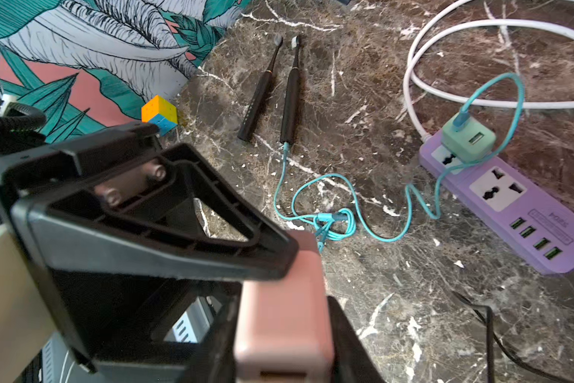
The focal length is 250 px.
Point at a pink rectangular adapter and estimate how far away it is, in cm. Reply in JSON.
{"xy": [283, 306], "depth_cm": 7.2}
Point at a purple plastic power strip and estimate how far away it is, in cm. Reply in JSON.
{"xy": [528, 213], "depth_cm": 24.0}
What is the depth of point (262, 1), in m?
0.597
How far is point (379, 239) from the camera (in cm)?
32.1
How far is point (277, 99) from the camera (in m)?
0.479
